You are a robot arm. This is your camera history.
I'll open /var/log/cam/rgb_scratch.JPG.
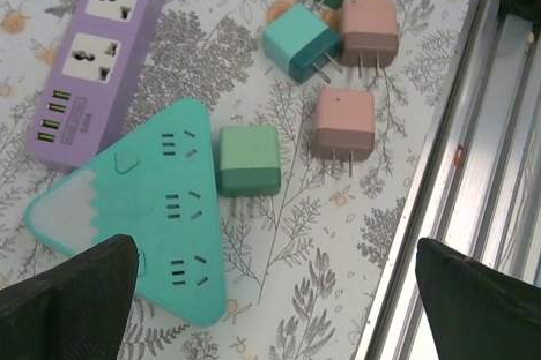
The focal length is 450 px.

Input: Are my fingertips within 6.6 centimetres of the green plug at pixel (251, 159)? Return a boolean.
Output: False
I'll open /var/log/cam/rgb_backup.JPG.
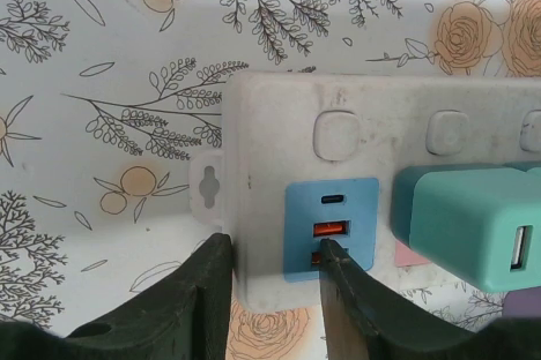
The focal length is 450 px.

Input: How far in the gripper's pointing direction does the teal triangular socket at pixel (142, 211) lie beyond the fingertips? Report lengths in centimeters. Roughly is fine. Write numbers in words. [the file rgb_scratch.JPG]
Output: Nine centimetres.
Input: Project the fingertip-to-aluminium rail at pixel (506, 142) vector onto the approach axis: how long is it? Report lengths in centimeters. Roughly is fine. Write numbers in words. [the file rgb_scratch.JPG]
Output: Seventeen centimetres.
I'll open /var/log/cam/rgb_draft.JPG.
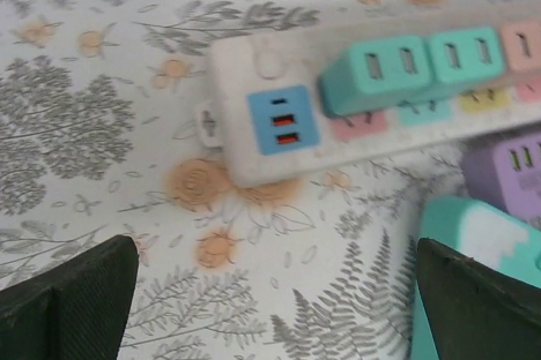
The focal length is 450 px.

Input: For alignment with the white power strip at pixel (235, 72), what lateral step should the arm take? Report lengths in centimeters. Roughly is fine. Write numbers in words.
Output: Two centimetres to the left.
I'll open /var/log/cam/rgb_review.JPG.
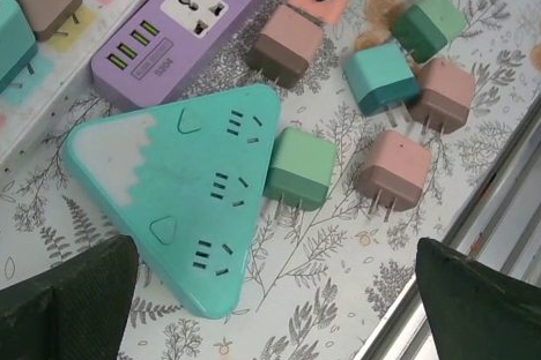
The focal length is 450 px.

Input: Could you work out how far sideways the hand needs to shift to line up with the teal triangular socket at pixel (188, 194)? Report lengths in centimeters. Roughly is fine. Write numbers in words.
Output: Five centimetres to the left.
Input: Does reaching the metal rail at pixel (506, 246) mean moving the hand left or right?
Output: Right.
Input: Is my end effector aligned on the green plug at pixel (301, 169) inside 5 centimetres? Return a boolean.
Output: False
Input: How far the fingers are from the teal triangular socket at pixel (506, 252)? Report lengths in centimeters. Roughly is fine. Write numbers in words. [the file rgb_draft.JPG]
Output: Sixteen centimetres.
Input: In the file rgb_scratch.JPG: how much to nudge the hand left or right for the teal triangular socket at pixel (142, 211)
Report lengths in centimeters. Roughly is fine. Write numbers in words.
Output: Eight centimetres to the left.
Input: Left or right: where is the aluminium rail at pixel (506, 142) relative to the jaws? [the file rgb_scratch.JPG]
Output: Right.
